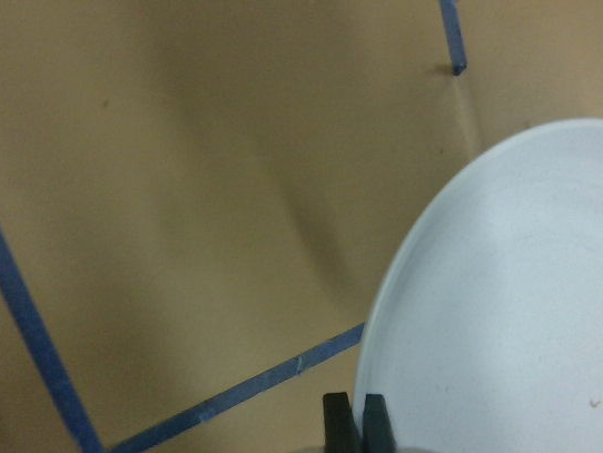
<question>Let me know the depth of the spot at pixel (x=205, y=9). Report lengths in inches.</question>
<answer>9.2 inches</answer>
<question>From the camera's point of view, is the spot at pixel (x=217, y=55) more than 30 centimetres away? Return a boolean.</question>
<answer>false</answer>
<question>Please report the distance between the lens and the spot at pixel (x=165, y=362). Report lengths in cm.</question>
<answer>24.7 centimetres</answer>
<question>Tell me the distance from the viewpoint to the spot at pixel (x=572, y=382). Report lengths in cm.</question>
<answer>18.1 centimetres</answer>
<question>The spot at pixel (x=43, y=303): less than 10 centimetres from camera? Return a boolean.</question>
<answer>false</answer>
